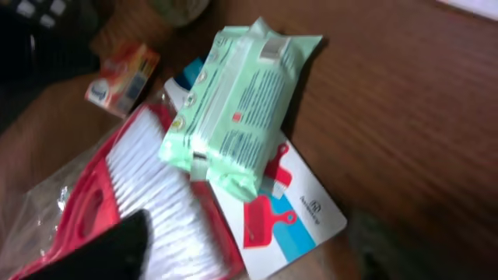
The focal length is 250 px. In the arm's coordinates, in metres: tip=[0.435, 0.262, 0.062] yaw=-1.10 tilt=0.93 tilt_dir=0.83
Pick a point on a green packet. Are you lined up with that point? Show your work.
Green packet: at (220, 138)
Spot straight below the gripper: (292, 238)
Gap right in the picture ≈ -0.037 m
Gap up in the picture ≈ 0.059 m
Picture right, in the arm's axes = (cos(yaw), sin(yaw)) = (cos(-1.10), sin(-1.10)) = (0.454, -0.891)
Picture up, in the arm's axes = (-sin(yaw), cos(yaw)) = (0.891, 0.454)
Move = gap right × picture right + gap up × picture up = -0.037 × (0.454, -0.891) + 0.059 × (0.891, 0.454) = (0.036, 0.060) m
Target = tip + move = (0.435, 0.262) + (0.036, 0.060) = (0.471, 0.322) m
Length of the move = √(0.036² + 0.060²) = 0.070 m
Lined up (within 0.02 m)? 0.070 ≥ 0.02, so no
